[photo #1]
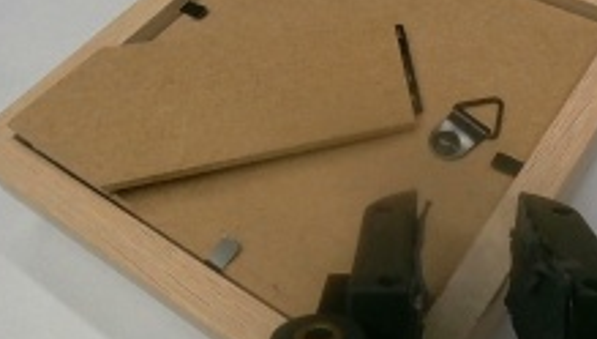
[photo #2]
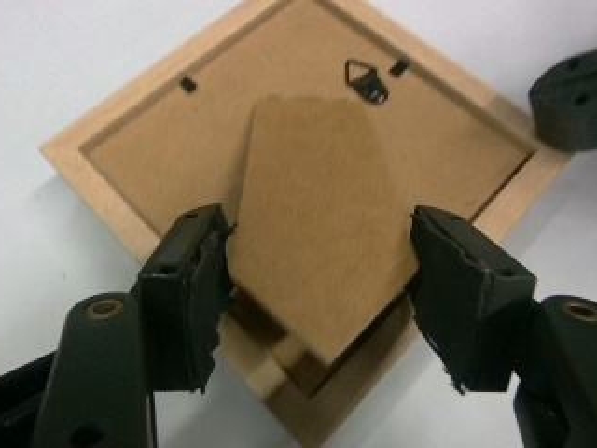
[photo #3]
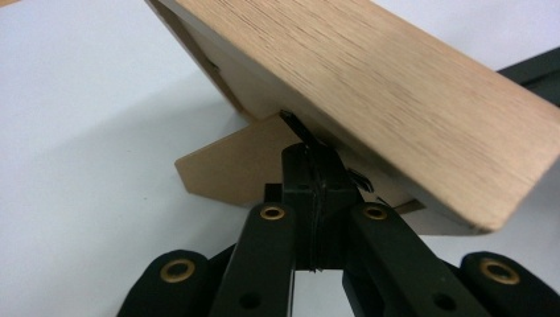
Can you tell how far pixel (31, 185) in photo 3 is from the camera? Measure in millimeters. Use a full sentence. Relative to the camera, pixel (31, 185) in photo 3 sits at a depth of 159 millimetres.
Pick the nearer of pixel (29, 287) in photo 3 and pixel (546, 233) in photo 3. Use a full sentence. Between pixel (546, 233) in photo 3 and pixel (29, 287) in photo 3, the nearer to the camera turns out to be pixel (29, 287) in photo 3.
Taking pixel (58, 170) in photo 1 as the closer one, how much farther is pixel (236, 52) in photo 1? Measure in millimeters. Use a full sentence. Taking pixel (58, 170) in photo 1 as the reference, pixel (236, 52) in photo 1 is farther away by 21 millimetres.
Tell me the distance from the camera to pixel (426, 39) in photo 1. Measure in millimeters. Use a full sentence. As far as I can tell, pixel (426, 39) in photo 1 is 158 millimetres from the camera.
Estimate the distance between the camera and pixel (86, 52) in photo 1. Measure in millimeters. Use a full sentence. The camera sees pixel (86, 52) in photo 1 at a depth of 168 millimetres.
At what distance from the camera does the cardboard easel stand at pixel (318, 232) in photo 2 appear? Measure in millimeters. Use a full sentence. The cardboard easel stand at pixel (318, 232) in photo 2 lies at roughly 92 millimetres from the camera.
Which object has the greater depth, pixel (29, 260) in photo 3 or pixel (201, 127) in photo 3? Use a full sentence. From the camera's viewpoint, the farther of pixel (29, 260) in photo 3 and pixel (201, 127) in photo 3 is pixel (201, 127) in photo 3.
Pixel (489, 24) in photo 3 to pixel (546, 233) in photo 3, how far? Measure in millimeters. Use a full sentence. Taking depth into account, pixel (489, 24) in photo 3 and pixel (546, 233) in photo 3 are 209 millimetres apart.
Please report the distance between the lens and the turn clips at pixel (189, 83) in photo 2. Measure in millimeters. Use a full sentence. As far as I can tell, the turn clips at pixel (189, 83) in photo 2 is 137 millimetres from the camera.
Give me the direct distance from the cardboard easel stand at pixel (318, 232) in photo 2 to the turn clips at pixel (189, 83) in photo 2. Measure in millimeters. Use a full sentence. The cardboard easel stand at pixel (318, 232) in photo 2 and the turn clips at pixel (189, 83) in photo 2 sit about 79 millimetres from each other.
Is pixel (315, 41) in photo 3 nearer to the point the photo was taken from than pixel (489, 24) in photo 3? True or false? true
